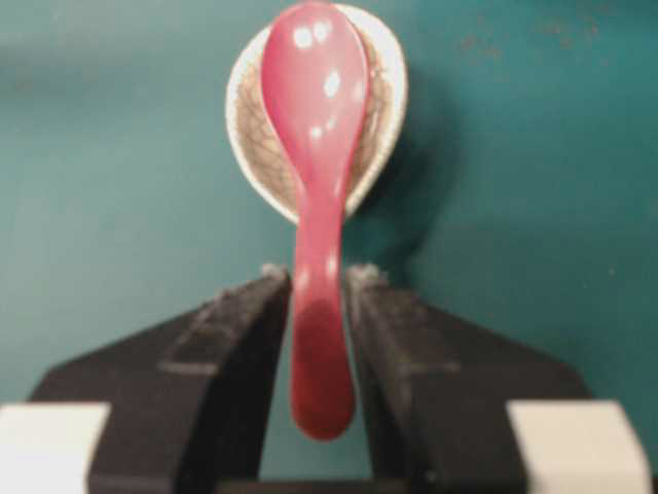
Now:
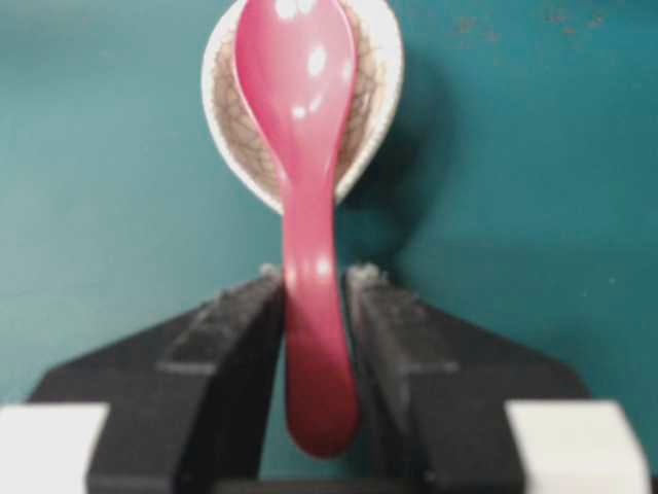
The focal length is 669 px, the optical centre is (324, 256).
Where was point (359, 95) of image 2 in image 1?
[369, 114]
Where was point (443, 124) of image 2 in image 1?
[449, 133]
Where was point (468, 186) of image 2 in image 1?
[473, 189]
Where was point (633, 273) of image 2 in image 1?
[633, 261]
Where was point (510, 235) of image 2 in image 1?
[514, 232]
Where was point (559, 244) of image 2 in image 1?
[561, 238]
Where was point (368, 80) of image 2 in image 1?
[377, 100]
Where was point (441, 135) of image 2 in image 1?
[448, 144]
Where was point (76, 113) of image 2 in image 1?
[114, 144]
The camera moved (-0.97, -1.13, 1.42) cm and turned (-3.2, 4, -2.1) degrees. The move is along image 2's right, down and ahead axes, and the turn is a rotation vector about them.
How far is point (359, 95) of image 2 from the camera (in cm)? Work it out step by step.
Same point in image 1: (369, 114)
Lens distortion: small
Corrected for the turn = (369, 114) rotated by (3.2, -4, 2.1) degrees = (328, 76)
Parallax in x = 328 - 359 = -31 px
Pixels from centre = 328 - 324 = 4 px
Depth = (focal length × move right - pixels from centre × move ahead) / parallax = (669 × (-0.97) - 4 × 1.42) / (-31) = (-648.93 - 5.68) / (-31) = -654.61 / (-31) = 21.1 cm
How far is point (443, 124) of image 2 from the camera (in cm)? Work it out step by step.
Same point in image 1: (449, 133)
Lens distortion: small
Corrected for the turn = (449, 133) rotated by (3.2, -4, 2.1) degrees = (407, 99)
Parallax in x = 407 - 443 = -36 px
Pixels from centre = 407 - 324 = 83 px
Depth = (focal length × move right - pixels from centre × move ahead) / parallax = (669 × (-0.97) - 83 × 1.42) / (-36) = (-648.93 - 117.86) / (-36) = -766.79 / (-36) = 21.3 cm
